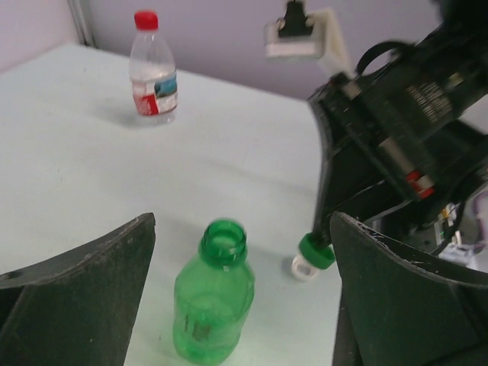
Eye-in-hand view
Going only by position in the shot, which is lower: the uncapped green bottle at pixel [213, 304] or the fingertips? the uncapped green bottle at pixel [213, 304]
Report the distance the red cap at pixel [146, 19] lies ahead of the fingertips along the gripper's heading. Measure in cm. 35.4
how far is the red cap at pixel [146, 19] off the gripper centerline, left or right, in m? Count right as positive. -0.135
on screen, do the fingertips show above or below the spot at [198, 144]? below
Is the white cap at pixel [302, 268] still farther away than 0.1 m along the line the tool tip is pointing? no
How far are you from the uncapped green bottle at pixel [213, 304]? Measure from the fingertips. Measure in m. 0.083
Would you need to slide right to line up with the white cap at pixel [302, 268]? yes
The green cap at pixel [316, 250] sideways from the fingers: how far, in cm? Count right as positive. +5.6
